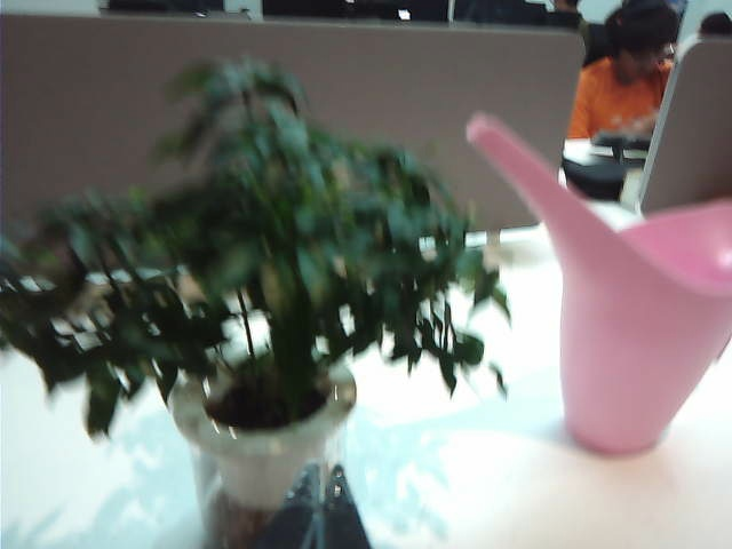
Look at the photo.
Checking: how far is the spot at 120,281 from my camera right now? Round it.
Its depth is about 0.22 m.
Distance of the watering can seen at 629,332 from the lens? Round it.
That's 0.41 m.
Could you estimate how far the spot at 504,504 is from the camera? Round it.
Roughly 0.42 m.
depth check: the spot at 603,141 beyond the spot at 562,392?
Yes.
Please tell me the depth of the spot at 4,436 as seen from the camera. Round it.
Roughly 0.47 m.
